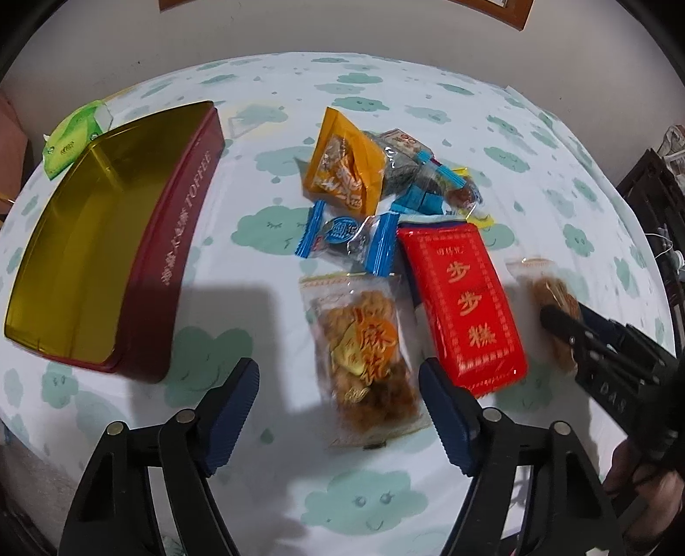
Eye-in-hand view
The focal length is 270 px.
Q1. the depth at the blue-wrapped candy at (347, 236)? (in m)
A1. 0.156 m

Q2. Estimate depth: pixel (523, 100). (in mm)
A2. 405 mm

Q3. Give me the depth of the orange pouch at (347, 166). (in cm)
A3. 15.8 cm

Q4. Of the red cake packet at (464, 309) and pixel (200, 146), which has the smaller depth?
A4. The red cake packet at (464, 309)

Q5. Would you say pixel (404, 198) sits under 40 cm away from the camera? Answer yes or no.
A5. Yes

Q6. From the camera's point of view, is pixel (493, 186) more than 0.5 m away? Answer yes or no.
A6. No

